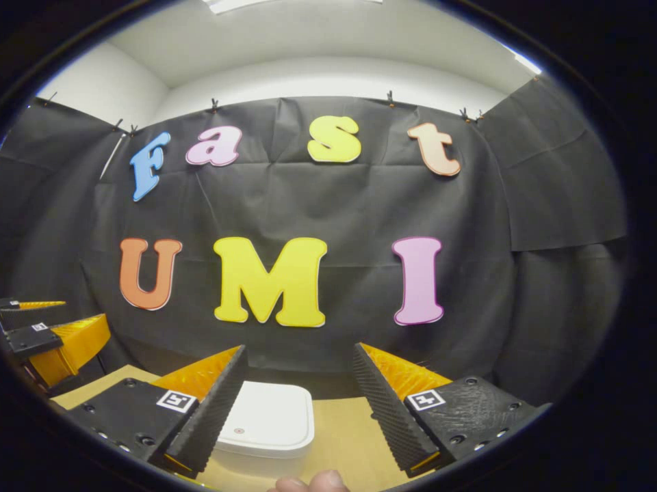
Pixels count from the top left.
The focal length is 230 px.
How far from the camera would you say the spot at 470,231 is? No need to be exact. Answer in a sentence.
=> The camera is 627 millimetres from the spot at 470,231.
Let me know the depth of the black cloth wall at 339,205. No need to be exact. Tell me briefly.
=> Close to 644 millimetres.
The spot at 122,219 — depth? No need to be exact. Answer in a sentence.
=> It's about 584 millimetres away.
